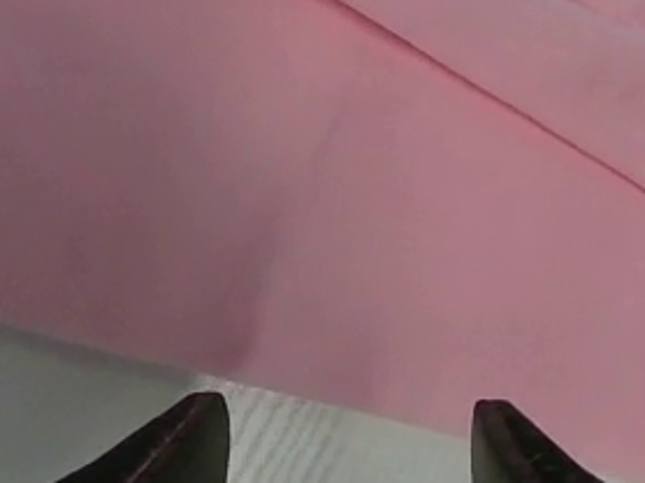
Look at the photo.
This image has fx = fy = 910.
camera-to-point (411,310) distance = 22.2 cm
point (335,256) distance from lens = 21.5 cm
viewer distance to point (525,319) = 23.3 cm
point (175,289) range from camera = 20.0 cm
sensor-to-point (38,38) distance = 19.1 cm
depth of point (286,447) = 21.0 cm
